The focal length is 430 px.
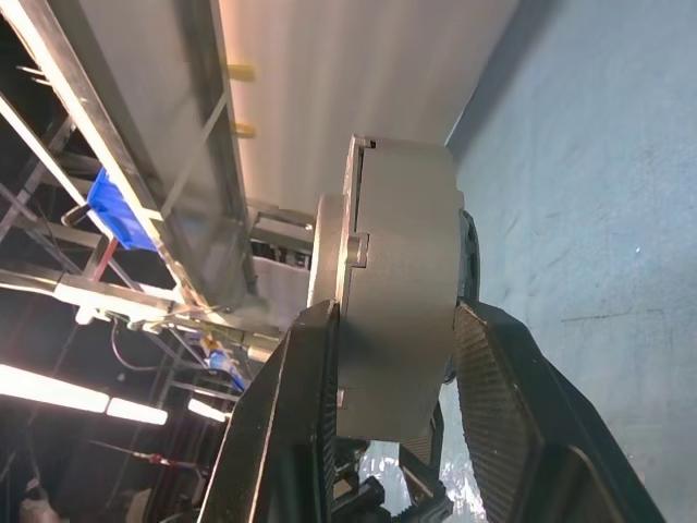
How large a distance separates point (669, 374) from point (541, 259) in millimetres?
141

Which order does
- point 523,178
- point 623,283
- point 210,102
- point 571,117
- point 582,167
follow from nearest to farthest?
point 623,283, point 582,167, point 571,117, point 523,178, point 210,102

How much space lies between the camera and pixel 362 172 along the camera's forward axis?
0.345 ft

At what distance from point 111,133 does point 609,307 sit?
45.2cm

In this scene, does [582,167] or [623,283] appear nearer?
[623,283]

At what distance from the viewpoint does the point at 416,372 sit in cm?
9.9

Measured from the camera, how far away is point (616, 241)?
243 mm

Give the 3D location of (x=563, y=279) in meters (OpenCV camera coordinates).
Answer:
(0.147, 0.012, 0.285)

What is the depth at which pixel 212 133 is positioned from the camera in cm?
71.5

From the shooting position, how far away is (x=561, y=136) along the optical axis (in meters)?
0.341

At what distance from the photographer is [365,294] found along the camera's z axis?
94 millimetres

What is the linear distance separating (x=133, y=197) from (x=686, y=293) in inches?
21.13

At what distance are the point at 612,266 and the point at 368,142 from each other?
0.197m

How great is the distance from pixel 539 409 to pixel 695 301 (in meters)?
0.172

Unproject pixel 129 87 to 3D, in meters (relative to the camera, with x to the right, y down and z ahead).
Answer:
(-0.218, -0.179, 0.437)

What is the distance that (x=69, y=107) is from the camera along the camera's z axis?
15.73 inches

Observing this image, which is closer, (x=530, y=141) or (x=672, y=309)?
(x=672, y=309)

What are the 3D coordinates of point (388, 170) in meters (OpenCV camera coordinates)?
(0.011, -0.022, 0.105)

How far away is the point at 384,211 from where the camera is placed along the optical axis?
0.100 metres

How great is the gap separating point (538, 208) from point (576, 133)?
63mm

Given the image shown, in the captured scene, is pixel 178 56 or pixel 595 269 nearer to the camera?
pixel 595 269

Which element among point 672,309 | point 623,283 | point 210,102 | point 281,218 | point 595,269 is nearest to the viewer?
point 672,309

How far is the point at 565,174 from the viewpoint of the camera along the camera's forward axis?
31.8 centimetres
